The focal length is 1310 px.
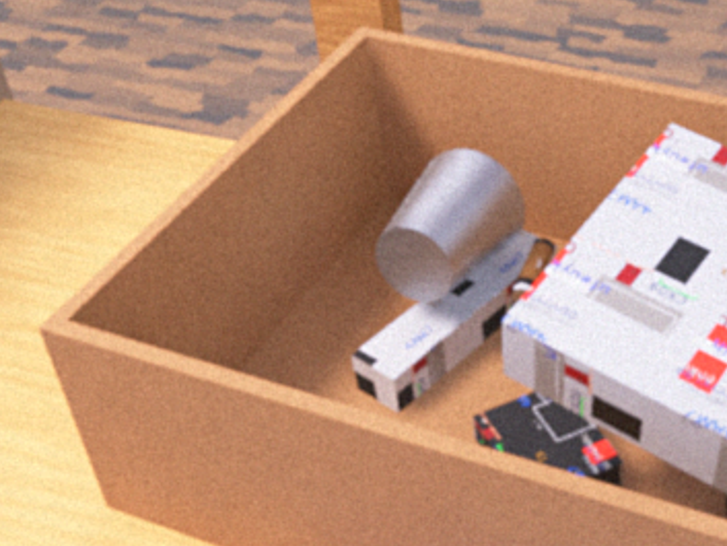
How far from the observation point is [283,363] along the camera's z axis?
41.02 inches

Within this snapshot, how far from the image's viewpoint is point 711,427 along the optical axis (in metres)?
0.729

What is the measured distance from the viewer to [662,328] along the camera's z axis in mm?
778

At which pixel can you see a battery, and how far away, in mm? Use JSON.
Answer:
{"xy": [534, 266], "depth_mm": 1007}

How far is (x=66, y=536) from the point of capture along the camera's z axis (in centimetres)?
94.1

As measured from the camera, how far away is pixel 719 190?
33.41 inches

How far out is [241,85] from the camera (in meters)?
2.846

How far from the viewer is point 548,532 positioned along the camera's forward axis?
718 millimetres

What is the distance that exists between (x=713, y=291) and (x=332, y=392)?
332 mm

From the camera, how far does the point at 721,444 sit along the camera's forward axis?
732 millimetres

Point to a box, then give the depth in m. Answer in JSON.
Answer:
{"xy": [699, 305], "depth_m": 0.787}

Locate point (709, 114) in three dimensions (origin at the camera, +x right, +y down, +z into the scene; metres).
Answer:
(0.259, -0.120, 0.960)

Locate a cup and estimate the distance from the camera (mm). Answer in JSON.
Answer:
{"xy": [449, 225], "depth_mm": 959}

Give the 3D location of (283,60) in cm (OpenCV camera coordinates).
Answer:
(-17.2, -46.4, 290.9)
